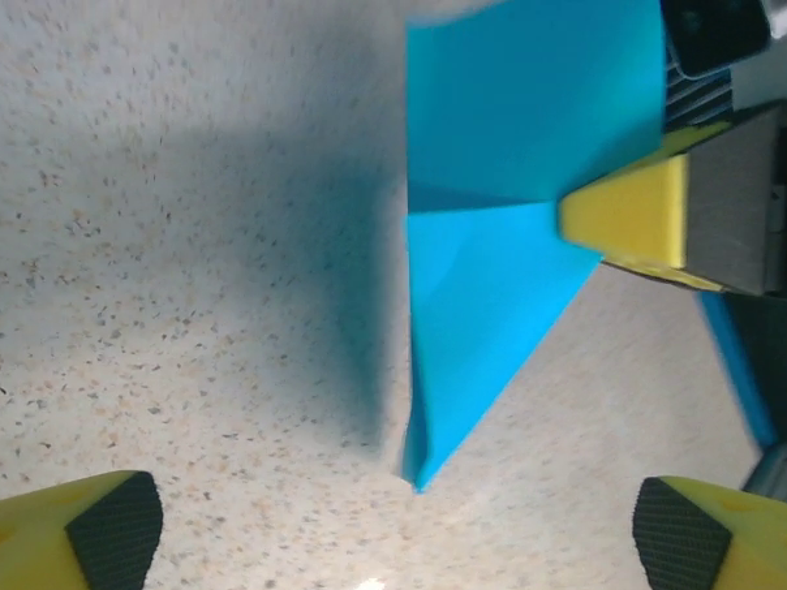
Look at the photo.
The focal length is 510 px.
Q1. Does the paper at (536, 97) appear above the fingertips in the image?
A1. Yes.

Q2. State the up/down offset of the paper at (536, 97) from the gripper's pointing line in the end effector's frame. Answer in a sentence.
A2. I'd say 5.9 cm up.

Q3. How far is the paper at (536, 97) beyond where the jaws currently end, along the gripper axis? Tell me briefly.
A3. Around 13.3 cm to go.

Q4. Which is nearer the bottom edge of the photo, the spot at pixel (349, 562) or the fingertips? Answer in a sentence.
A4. The spot at pixel (349, 562) is nearer the bottom of the photo than the fingertips.

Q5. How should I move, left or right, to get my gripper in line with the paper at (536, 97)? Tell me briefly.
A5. Right!

